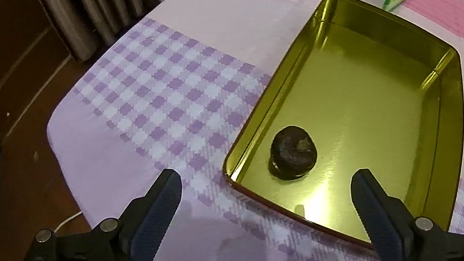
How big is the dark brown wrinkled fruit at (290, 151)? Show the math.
Actual size ≈ 4.0 cm
Edges: (282, 129), (300, 176)
Size in pixels = sqrt((300 - 282)^2 + (176 - 129)^2) = 50 px
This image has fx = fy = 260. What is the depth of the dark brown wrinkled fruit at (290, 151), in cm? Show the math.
Distance from the camera = focal length * actual size / size in pixels = 260 * 4.0 / 50 = 20.8 cm
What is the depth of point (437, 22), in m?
0.34
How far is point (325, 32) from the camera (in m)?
0.30
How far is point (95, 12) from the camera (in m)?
0.80
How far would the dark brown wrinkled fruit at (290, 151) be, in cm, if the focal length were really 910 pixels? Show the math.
Distance from the camera = focal length * actual size / size in pixels = 910 * 4.0 / 50 = 72.8 cm
